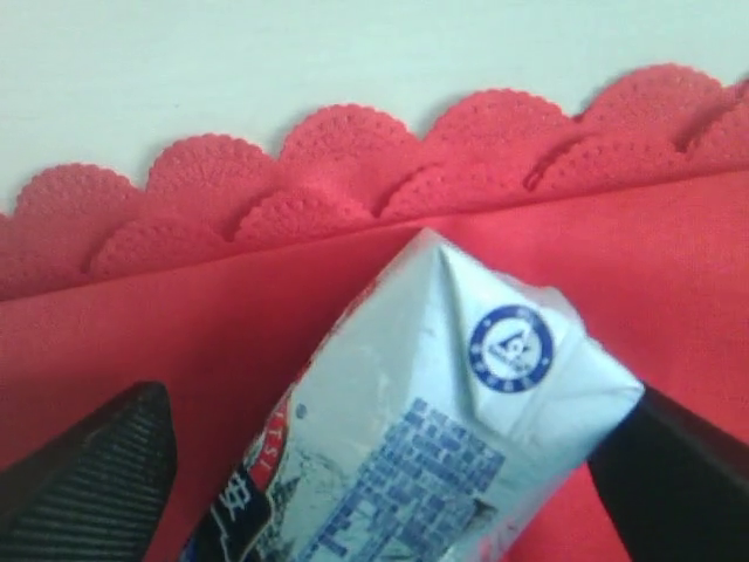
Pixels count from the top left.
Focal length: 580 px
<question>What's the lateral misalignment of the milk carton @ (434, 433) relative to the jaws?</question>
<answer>9 millimetres to the right</answer>
